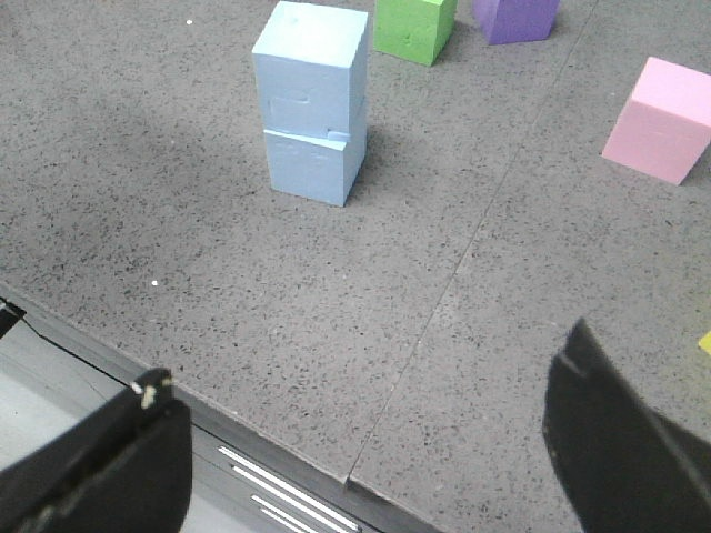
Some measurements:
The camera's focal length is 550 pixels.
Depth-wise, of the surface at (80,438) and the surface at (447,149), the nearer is the surface at (80,438).
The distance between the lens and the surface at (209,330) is 35.6 centimeters.
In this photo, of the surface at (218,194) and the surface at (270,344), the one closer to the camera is the surface at (270,344).
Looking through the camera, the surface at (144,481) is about 9.7 centimeters away.
